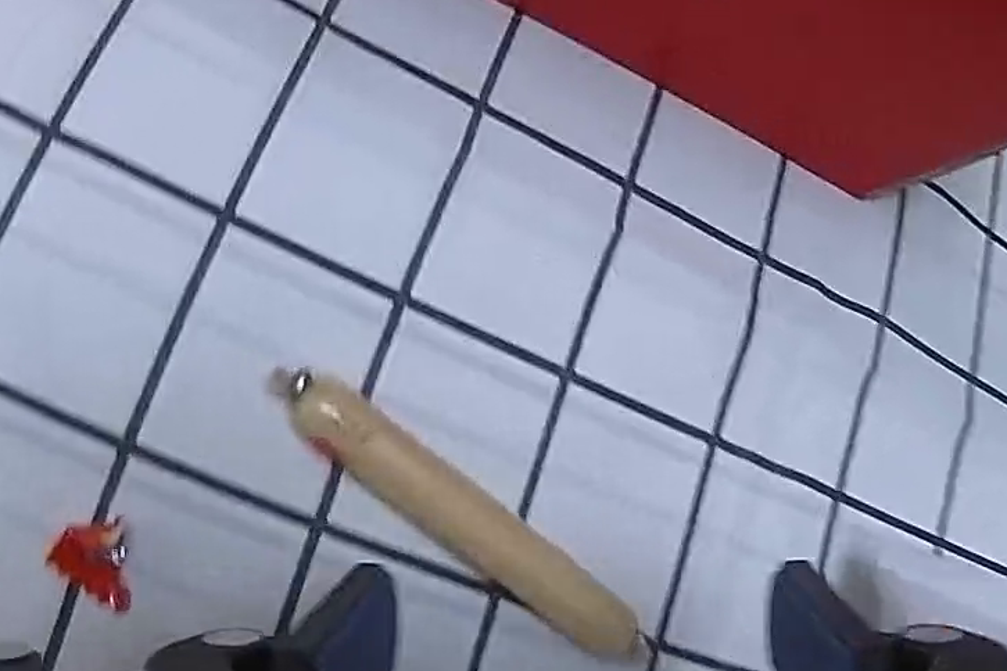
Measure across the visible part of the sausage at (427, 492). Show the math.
Physical size ≈ 9.3 cm
Edge pixels: (272, 373), (642, 658)
Apparent size = sqrt((642 - 272)^2 + (658 - 373)^2) = 467 px
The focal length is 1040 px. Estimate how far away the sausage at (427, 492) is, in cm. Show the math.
Depth = focal length * physical size / apparent size = 1040 * 9.3 / 467 = 20.7 cm
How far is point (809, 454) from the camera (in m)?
0.240
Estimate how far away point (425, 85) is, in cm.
21.1
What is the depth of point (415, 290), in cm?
20.2
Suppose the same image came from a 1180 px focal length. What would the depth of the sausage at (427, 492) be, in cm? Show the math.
Depth = focal length * physical size / apparent size = 1180 * 9.3 / 467 = 23.5 cm
